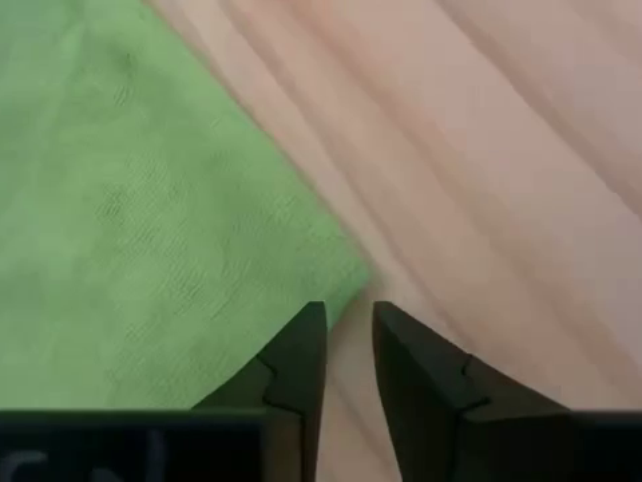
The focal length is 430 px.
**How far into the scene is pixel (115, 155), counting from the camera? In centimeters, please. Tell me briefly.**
Around 16.5 centimeters.

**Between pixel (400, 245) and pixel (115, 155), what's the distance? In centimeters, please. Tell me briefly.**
About 11.4 centimeters.

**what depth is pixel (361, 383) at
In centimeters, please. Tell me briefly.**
It's about 12.8 centimeters away.

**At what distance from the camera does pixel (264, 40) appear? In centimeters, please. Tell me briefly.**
Approximately 16.4 centimeters.

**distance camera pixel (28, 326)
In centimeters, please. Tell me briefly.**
16.2 centimeters.

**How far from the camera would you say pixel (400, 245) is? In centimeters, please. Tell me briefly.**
About 13.2 centimeters.

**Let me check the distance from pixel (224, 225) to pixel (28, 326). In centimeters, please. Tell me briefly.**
My estimate is 8.8 centimeters.

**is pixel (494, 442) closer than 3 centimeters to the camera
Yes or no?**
no

